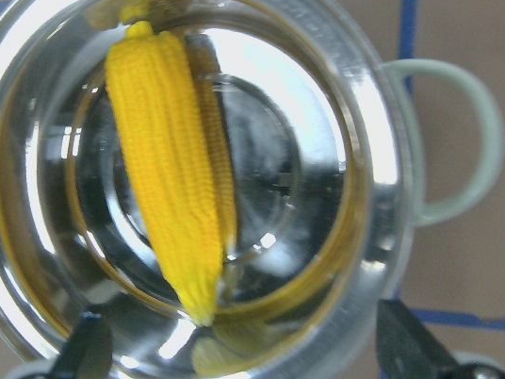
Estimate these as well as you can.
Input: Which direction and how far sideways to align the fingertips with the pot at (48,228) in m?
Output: 0.12 metres to the left.
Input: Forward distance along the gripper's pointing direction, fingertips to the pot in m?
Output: 0.12 metres.
